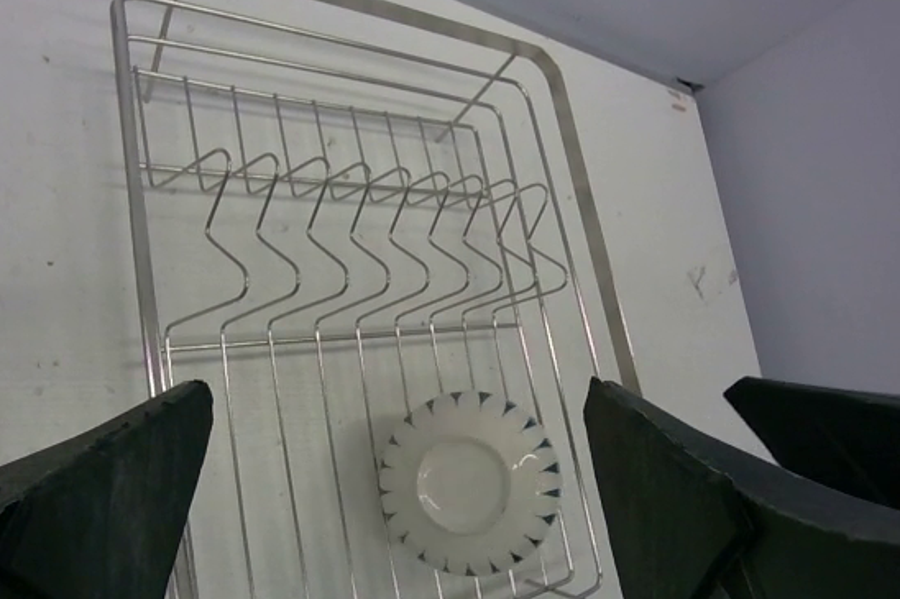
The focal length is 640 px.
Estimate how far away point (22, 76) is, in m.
0.364
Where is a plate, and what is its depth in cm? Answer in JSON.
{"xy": [485, 514], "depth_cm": 37.3}
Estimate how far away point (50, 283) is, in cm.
34.6
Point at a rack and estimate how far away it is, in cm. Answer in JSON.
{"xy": [353, 255], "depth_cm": 46.4}
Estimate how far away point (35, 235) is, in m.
0.347
